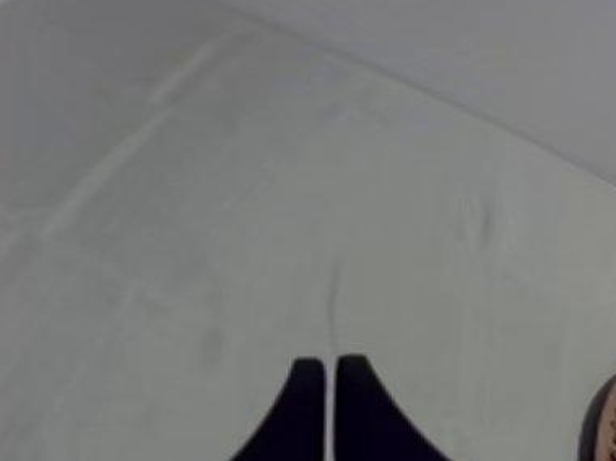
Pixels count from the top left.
<question>Is it the case that the surface at x=189, y=453 is closer to the camera than the surface at x=335, y=426?</question>
<answer>nope</answer>
<question>Given the surface at x=41, y=245 and the surface at x=229, y=129, return the one farther from the camera.</question>
<answer>surface at x=229, y=129</answer>
<question>Tell me if the surface at x=104, y=335 is farther away than the surface at x=184, y=156.</question>
<answer>nope</answer>
